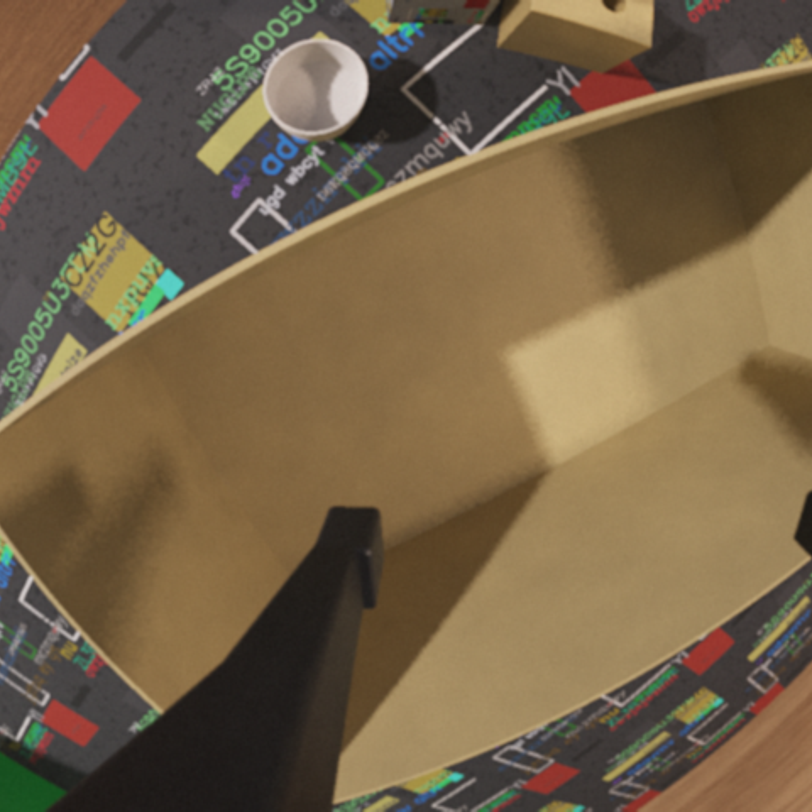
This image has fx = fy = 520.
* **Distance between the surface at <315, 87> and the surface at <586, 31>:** 13.6 cm
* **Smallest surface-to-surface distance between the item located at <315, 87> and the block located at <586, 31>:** 7.8 cm
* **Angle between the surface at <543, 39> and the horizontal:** 90 degrees
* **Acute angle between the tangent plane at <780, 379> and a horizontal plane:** 90 degrees
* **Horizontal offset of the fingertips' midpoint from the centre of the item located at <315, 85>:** 14.4 cm
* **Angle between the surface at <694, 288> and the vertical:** 90 degrees
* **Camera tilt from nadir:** 19 degrees
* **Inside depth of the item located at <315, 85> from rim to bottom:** 2.5 cm
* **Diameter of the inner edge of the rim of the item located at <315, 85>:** 4.6 cm
